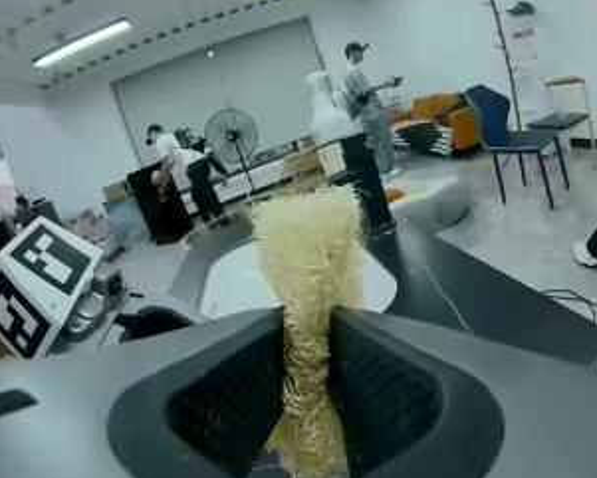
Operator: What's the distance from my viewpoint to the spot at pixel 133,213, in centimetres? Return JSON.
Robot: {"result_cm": 430.3}
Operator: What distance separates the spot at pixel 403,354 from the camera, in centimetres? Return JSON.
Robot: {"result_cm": 8.3}
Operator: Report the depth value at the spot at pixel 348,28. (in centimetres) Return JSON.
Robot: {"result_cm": 401.2}
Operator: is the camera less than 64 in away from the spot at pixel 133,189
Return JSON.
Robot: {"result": false}
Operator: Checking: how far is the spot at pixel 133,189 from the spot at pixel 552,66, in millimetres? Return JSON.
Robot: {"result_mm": 5022}
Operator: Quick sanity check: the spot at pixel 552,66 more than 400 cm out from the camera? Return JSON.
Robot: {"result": false}
